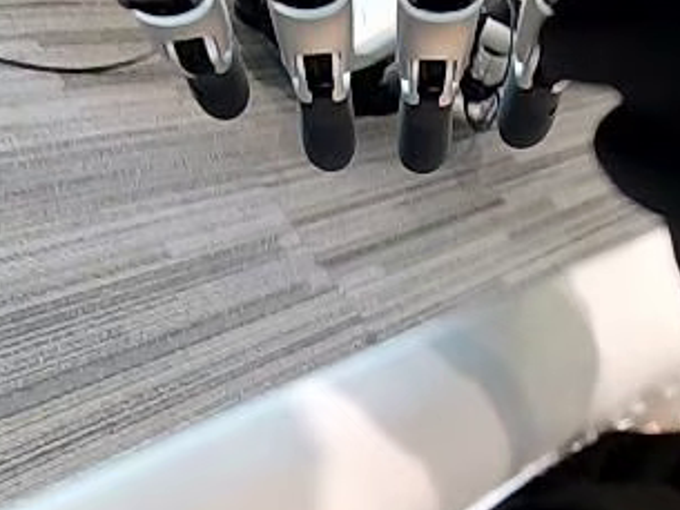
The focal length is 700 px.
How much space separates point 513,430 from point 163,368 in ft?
1.99

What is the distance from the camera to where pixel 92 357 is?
662mm

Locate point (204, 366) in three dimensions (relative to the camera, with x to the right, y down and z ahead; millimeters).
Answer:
(-133, 111, 697)

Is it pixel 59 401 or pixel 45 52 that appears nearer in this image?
pixel 59 401

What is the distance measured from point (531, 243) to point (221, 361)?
500 mm

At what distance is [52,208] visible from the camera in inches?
29.24

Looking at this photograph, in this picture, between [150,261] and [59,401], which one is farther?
[150,261]

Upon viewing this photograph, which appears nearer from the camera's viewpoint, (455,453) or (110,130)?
(455,453)

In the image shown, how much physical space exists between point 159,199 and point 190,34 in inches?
26.69

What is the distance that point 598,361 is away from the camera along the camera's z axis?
0.12 m

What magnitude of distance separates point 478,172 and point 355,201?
232 mm

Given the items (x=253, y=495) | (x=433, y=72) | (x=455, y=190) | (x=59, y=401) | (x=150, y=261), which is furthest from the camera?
(x=455, y=190)

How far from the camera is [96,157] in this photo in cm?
80.0

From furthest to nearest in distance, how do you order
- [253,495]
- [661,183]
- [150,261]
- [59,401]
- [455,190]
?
1. [455,190]
2. [150,261]
3. [59,401]
4. [253,495]
5. [661,183]

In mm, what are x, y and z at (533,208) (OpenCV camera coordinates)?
(293, -70, 1036)

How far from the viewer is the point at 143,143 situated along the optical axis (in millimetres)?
833

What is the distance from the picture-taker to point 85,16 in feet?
2.99

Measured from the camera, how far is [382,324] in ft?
2.65

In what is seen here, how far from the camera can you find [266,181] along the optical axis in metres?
0.87

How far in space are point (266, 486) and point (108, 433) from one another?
0.57m

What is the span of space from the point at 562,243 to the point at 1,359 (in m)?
0.74

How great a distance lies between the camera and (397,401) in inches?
4.56

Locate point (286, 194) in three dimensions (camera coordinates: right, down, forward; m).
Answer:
(-0.063, -0.072, 0.866)
